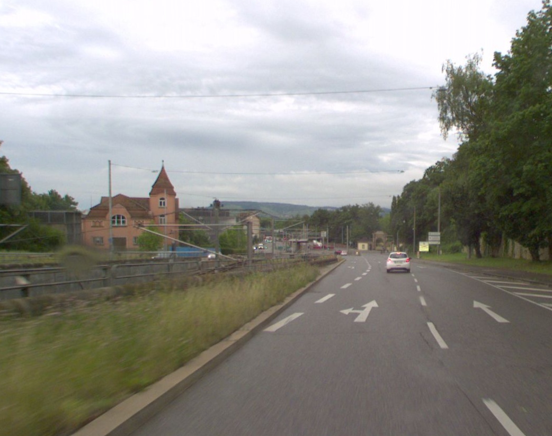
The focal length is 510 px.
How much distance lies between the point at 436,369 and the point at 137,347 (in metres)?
3.71

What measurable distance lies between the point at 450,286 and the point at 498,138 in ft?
42.3

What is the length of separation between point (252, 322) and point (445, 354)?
15.1 ft

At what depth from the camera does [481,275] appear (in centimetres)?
3019

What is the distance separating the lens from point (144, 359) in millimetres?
6338

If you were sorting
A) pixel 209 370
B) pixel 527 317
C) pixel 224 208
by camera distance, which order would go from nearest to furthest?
1. pixel 209 370
2. pixel 527 317
3. pixel 224 208

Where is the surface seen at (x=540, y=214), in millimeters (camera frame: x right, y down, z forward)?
(19513, -265, 35018)

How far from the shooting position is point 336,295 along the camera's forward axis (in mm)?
18251

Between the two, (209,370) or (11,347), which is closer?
(11,347)

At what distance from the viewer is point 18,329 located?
7275 millimetres

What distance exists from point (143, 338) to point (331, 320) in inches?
213

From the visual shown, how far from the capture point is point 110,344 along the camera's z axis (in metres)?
6.37

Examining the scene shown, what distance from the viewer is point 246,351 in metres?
8.20

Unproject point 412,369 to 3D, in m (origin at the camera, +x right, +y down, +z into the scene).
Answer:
(1.78, 1.92, 6.30)

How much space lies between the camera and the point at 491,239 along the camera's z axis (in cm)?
5061

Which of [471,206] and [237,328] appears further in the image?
[471,206]

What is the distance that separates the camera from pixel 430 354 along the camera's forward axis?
728 cm

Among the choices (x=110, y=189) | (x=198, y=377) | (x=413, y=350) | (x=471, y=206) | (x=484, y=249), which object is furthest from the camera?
(x=110, y=189)

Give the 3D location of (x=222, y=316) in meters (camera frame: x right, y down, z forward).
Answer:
(-0.90, 1.79, 9.68)

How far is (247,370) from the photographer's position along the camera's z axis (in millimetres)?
6846

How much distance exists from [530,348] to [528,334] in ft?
4.65

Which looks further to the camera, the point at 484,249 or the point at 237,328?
the point at 484,249

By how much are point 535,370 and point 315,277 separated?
21657mm
